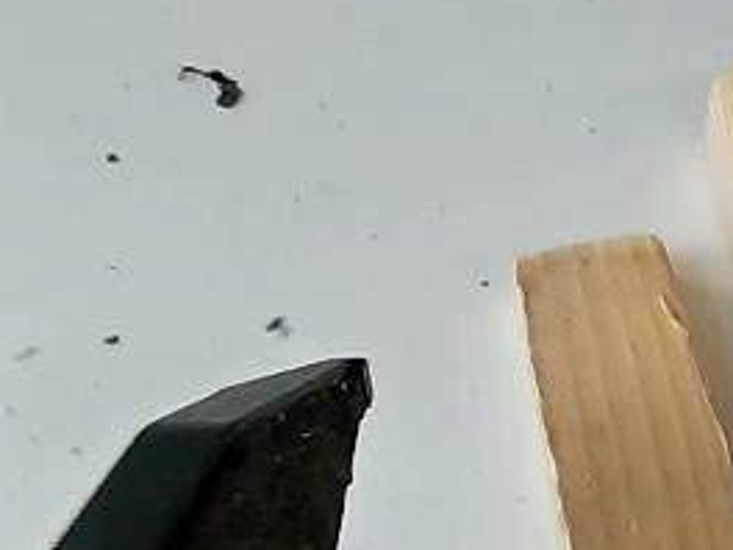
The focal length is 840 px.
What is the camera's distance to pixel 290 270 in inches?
5.68

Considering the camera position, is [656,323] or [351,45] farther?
[351,45]

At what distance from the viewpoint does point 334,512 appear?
92mm

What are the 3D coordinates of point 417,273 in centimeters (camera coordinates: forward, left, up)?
(13.9, -0.8, 0.0)

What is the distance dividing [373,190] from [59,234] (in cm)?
5.2

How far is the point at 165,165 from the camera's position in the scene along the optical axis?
0.533 ft

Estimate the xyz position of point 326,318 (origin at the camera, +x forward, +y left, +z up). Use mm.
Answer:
(137, 6, -7)

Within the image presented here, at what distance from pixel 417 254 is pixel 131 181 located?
0.05 meters

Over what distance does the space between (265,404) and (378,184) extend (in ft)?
0.25

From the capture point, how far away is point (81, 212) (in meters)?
0.16

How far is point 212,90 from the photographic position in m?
0.17

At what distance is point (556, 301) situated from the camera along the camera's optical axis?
0.423ft

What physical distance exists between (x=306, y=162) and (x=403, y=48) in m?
0.03

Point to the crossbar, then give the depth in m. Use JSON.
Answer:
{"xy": [673, 545], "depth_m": 0.103}

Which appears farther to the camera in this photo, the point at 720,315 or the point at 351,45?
the point at 351,45

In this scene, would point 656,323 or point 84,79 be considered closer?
point 656,323

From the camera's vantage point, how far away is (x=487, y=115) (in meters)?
0.16

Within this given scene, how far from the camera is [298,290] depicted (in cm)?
14.2
